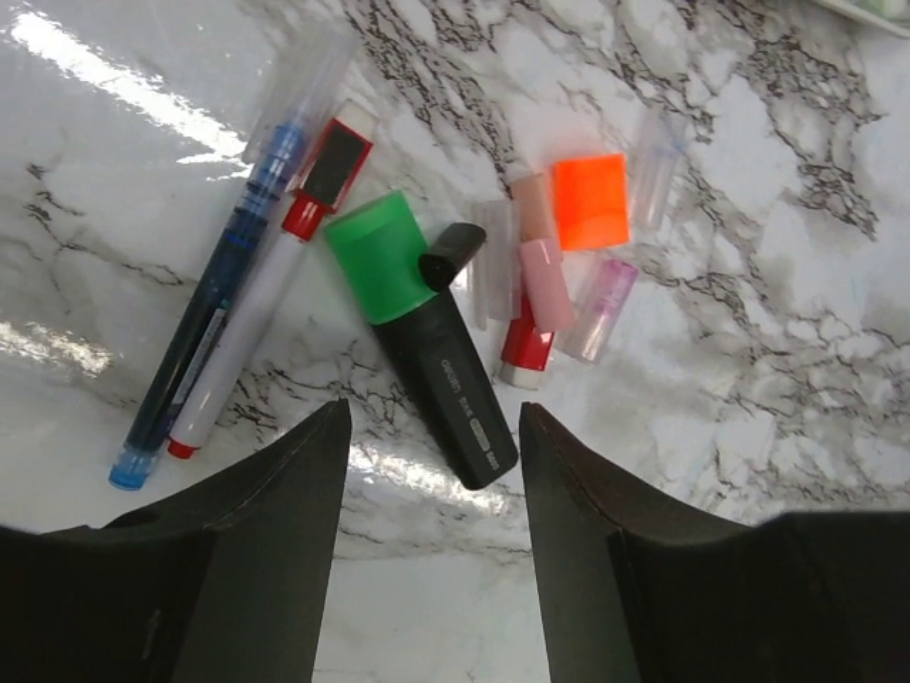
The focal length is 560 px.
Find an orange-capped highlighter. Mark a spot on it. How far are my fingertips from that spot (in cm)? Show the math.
Where the fingertips would meet: at (434, 418), depth ≈ 14.9 cm
Orange-capped highlighter: at (589, 185), depth ≈ 18.8 cm
Forward = object depth - fingertip depth = 18.8 - 14.9 = 3.9 cm
Right of the fingertips ≈ 5.0 cm
Down from the fingertips ≈ -7.4 cm
Straight-line distance = √(forward² + right² + down²) = √(3.9² + 5.0² + (-7.4)²) = 9.7 cm
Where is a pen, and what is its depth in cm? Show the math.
Position in the image: (343, 148)
Opposite edges: (169, 451), (363, 109)
Apparent span = √((363 - 169)² + (451 - 109)²) = 393 px
Physical span ≈ 11.1 cm
Distance from the camera = focal length × physical span / apparent span = 560 × 11.1 / 393 = 15.8 cm
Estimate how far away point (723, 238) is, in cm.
23.2
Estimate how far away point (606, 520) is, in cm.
7.4
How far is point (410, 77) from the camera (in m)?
0.17
